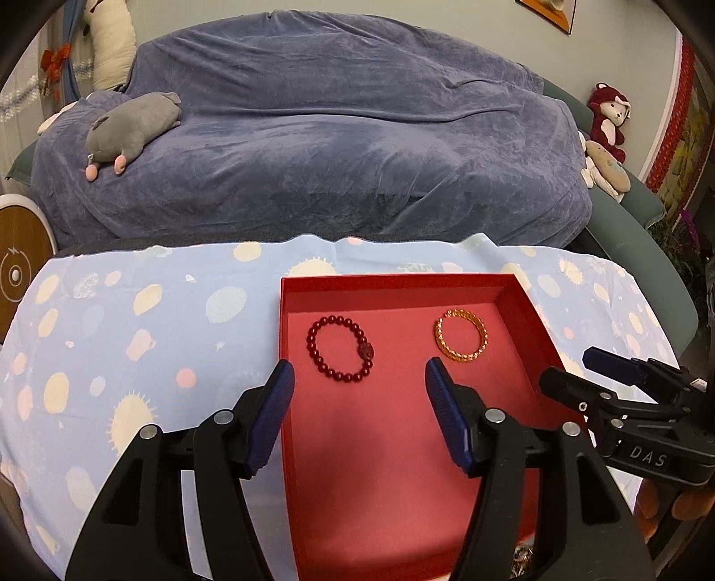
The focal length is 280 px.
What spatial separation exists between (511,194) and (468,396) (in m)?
0.91

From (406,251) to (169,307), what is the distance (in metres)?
0.28

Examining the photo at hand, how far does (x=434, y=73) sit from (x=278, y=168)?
2.721 feet

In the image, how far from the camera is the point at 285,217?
2.369 ft

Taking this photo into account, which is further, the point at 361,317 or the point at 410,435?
the point at 361,317

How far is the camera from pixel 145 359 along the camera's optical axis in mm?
196

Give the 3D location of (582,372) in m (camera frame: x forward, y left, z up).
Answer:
(0.245, -0.278, -0.102)

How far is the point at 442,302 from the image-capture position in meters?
0.28

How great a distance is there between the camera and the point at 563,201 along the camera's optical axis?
82.1cm

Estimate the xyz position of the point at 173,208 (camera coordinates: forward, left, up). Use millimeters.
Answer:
(618, 518, 232)

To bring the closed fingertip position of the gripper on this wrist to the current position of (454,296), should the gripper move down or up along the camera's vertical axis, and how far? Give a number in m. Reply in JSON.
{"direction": "up", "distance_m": 0.029}

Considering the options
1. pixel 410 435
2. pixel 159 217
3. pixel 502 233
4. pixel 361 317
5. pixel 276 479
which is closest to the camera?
pixel 276 479

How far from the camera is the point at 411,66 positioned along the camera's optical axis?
2.734 ft

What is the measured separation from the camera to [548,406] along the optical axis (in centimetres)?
20.4

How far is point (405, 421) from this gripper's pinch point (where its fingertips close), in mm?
108

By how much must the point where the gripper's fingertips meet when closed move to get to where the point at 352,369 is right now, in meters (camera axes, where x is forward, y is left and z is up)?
(0.097, 0.005, -0.032)

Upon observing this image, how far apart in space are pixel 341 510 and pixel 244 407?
5.28 inches

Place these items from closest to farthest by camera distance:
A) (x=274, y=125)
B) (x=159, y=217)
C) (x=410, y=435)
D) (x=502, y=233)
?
1. (x=410, y=435)
2. (x=159, y=217)
3. (x=274, y=125)
4. (x=502, y=233)

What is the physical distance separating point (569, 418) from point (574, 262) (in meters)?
0.36

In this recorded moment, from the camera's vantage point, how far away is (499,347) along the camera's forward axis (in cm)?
25.9

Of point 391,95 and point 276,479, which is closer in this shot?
point 276,479

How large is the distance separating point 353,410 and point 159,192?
76.7 cm

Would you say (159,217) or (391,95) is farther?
(391,95)

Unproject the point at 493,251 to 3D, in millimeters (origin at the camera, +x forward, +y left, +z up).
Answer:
(340, -183, 53)

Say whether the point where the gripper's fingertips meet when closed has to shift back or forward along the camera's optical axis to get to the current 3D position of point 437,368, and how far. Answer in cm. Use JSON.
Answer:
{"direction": "back", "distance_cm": 2.2}

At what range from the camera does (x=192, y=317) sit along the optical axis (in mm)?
237

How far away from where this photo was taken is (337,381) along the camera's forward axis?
0.719 ft
